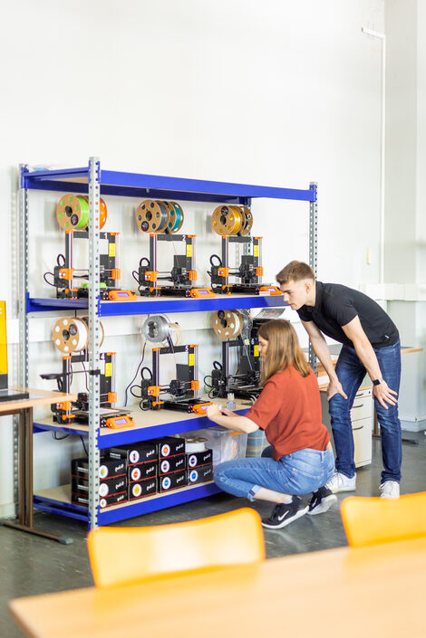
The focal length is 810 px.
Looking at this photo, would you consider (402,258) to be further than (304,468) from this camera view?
Yes

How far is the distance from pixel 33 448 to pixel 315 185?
248cm

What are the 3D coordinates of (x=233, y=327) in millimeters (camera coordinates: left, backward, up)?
(-136, -5383, -54)

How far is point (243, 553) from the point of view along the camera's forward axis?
198 centimetres

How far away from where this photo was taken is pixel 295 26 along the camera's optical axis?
244 inches

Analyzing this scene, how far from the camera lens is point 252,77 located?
5812 mm

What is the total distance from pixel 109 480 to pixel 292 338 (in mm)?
1229

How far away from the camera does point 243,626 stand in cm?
149

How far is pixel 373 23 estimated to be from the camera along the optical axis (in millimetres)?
7059

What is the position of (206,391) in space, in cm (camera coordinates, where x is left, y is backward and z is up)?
(5, -552, -50)

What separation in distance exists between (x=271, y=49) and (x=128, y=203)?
1.91 m

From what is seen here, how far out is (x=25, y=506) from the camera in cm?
418

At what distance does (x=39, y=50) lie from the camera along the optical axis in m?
4.43

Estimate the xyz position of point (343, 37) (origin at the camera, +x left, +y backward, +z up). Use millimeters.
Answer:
(-1095, -6738, 2357)

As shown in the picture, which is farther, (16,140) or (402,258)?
(402,258)

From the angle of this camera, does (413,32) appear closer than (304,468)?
No

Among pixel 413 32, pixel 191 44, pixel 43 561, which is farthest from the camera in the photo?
pixel 413 32

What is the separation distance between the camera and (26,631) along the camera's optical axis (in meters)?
1.46

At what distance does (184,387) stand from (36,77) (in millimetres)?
1968

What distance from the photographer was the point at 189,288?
4730mm

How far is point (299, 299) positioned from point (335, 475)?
47.9 inches

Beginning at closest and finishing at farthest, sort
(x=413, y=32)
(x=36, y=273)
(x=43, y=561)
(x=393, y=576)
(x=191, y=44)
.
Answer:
(x=393, y=576), (x=43, y=561), (x=36, y=273), (x=191, y=44), (x=413, y=32)

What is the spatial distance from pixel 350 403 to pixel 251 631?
140 inches
